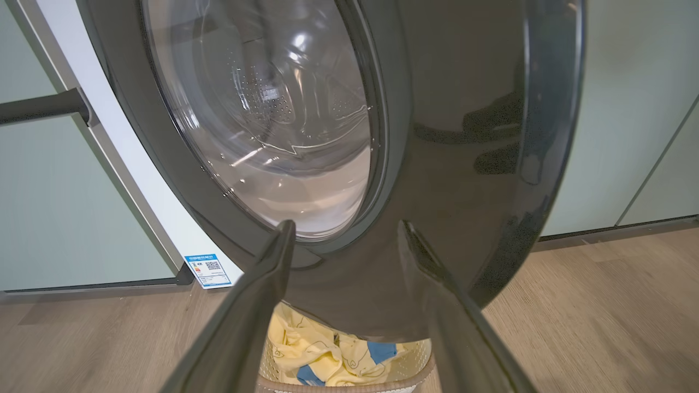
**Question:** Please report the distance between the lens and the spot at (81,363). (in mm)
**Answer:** Approx. 535 millimetres.

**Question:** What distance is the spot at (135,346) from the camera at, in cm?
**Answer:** Approx. 56.1 centimetres.

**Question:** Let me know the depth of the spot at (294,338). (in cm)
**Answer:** Approx. 46.7 centimetres.

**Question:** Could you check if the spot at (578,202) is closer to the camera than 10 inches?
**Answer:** No.

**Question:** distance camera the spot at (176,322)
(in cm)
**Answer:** Approx. 60.0 centimetres.

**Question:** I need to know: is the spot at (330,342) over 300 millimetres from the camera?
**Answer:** Yes.

